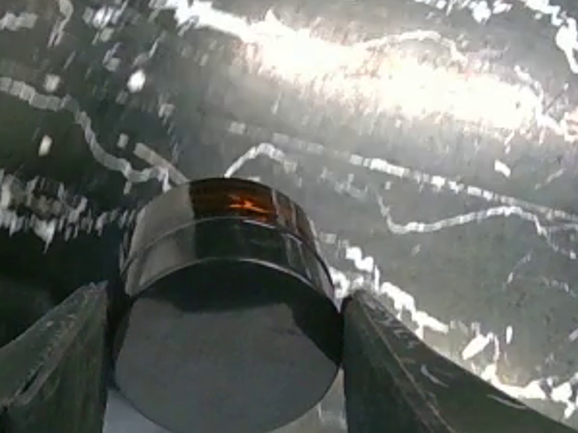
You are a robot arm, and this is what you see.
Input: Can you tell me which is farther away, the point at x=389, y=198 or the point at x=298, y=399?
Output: point at x=389, y=198
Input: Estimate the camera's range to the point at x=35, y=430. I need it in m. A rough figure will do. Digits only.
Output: 0.09
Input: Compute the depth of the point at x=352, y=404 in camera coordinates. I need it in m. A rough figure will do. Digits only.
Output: 0.13
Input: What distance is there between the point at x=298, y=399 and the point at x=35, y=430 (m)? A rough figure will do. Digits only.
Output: 0.07
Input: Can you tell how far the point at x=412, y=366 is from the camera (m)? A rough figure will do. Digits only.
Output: 0.10
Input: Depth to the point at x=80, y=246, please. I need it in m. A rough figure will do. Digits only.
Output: 0.33
